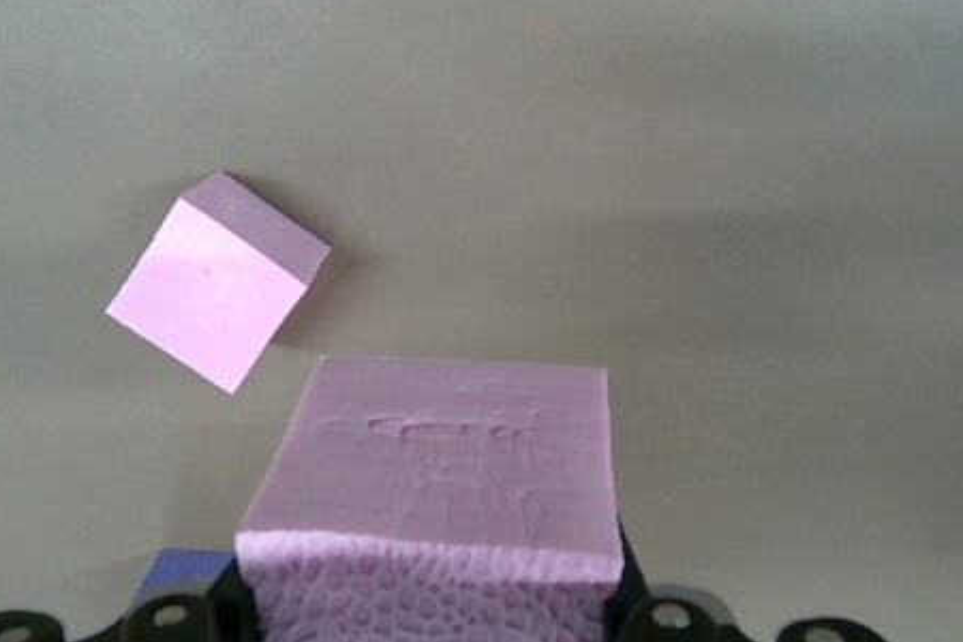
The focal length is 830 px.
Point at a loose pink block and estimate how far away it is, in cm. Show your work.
Pixel: (219, 283)
Edge pixels: (169, 354), (269, 204)
Size in the image = sqrt((269 - 169)**2 + (354 - 204)**2) = 180 px
Physical size ~ 7.9 cm
Depth = focal length * physical size / size in the image = 830 * 7.9 / 180 = 36.4 cm
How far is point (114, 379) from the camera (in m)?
0.409
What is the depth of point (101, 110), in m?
0.373
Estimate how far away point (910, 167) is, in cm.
39.1
